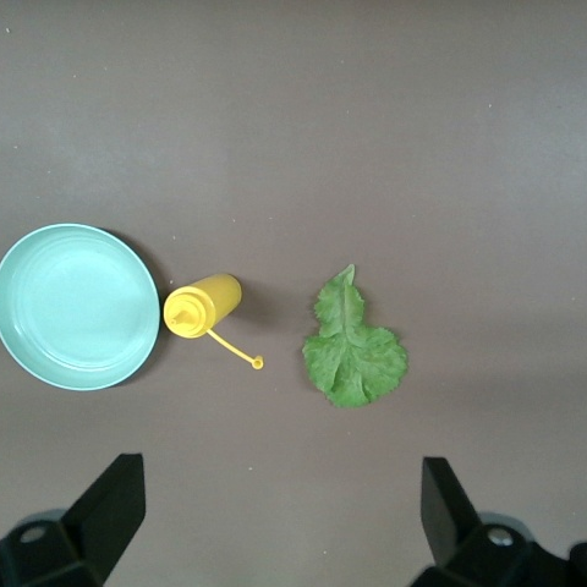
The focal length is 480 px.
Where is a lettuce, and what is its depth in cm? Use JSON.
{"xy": [351, 349], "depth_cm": 55.9}
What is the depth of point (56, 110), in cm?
53.6
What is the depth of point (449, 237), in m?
0.546
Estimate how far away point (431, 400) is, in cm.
57.7
